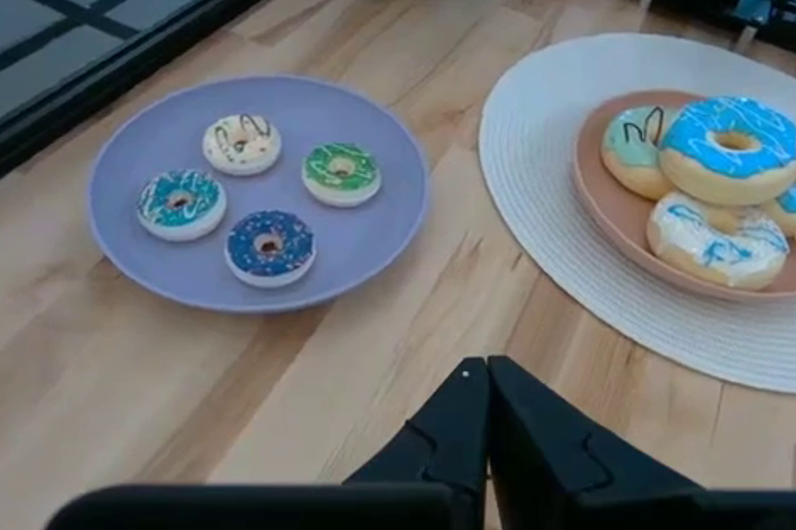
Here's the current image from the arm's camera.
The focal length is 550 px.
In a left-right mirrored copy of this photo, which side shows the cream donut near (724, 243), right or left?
Left
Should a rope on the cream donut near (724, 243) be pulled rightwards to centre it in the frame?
No
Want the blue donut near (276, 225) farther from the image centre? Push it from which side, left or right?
Right
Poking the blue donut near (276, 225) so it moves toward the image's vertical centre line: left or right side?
Left
